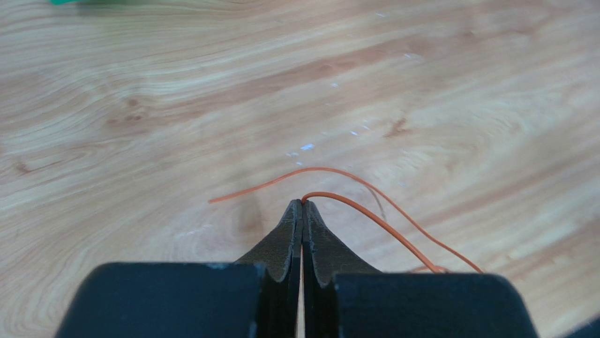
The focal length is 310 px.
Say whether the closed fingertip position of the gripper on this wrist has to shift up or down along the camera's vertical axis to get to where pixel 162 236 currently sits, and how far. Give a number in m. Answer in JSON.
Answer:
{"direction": "down", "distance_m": 0.024}

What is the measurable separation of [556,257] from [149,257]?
31.8 centimetres

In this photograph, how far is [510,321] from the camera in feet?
0.097

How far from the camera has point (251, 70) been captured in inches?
8.90

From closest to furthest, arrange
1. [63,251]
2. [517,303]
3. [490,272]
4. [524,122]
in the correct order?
[517,303] < [63,251] < [490,272] < [524,122]

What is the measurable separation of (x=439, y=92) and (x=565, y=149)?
12.9 centimetres

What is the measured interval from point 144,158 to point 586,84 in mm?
383

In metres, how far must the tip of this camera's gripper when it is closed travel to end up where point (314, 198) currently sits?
0.074

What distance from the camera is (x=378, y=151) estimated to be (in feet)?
0.774

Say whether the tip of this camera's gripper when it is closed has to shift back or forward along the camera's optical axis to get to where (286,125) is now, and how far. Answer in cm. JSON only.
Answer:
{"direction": "forward", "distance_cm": 7.6}

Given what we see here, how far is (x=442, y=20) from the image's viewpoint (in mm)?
260

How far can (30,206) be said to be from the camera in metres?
0.191

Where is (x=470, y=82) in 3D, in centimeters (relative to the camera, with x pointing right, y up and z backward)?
(14.2, 7.6, -25.8)

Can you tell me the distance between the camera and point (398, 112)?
243mm

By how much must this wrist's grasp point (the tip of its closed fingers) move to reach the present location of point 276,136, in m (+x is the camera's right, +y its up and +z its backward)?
(-0.019, 0.045, -0.074)

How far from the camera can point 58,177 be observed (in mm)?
196

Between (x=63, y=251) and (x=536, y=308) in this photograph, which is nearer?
(x=63, y=251)

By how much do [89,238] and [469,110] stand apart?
0.984ft

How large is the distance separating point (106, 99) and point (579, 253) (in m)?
0.392

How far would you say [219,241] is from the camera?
208mm

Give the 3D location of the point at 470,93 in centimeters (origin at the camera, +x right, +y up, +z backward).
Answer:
(14.1, 6.7, -25.6)

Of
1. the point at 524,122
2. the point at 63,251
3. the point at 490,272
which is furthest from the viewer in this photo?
the point at 524,122

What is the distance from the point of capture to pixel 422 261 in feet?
0.759

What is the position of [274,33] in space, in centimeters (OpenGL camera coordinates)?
(-2.3, 10.6, -23.2)

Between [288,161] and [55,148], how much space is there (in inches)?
6.05

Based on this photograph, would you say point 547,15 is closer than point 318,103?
No

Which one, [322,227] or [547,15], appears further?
[547,15]
